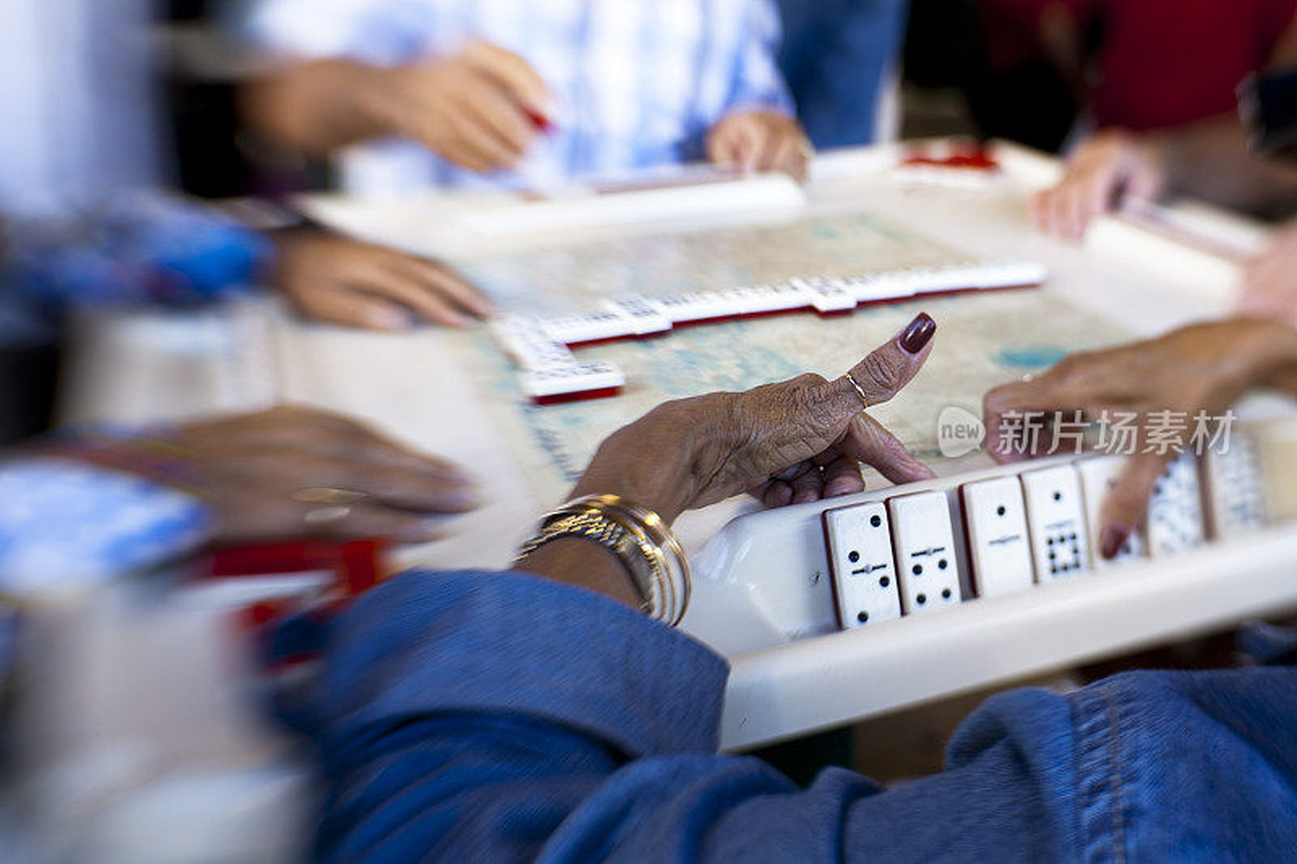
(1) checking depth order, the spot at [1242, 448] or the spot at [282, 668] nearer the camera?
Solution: the spot at [282, 668]
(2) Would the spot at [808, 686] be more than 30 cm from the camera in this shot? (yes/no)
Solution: yes
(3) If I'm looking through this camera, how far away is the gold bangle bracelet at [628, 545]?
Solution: 60 cm
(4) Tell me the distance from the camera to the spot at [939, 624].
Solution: 64 cm
